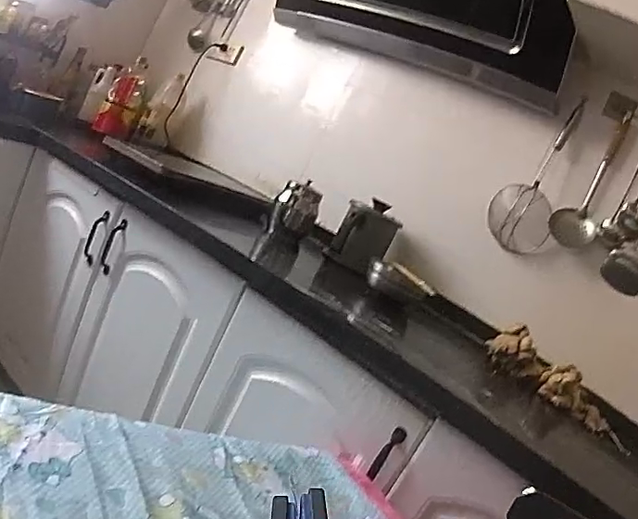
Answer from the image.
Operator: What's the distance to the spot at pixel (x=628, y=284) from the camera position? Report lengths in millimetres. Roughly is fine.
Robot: 1135 mm
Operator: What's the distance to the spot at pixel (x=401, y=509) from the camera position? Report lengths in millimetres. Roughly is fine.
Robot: 763 mm
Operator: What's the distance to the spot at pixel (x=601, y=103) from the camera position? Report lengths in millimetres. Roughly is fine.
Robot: 1217 mm
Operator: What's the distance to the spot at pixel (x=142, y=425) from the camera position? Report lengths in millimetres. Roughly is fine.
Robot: 623 mm
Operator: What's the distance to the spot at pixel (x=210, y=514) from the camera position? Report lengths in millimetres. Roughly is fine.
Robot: 517 mm
